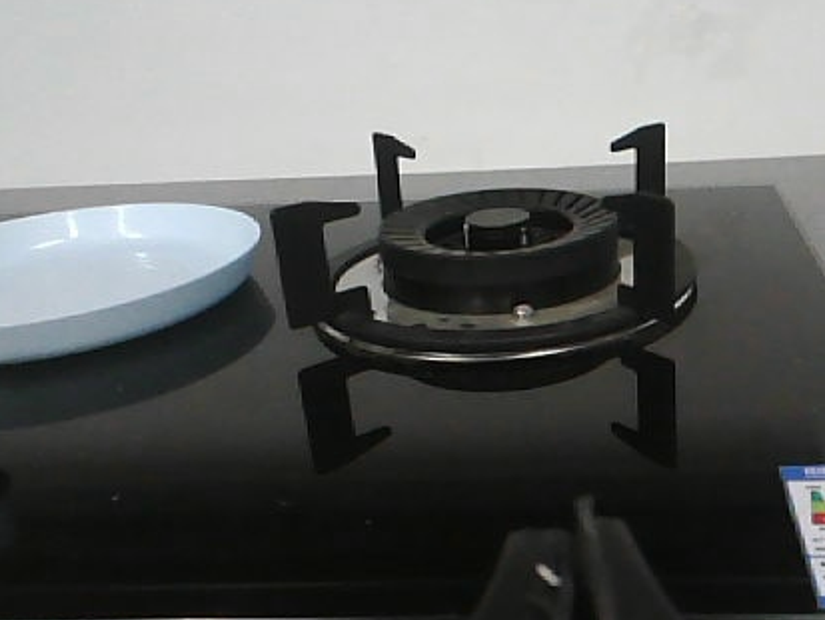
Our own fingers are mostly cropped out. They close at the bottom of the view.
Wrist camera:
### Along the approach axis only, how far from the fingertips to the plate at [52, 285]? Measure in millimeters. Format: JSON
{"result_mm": 360}

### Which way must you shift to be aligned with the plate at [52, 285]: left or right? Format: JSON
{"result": "left"}

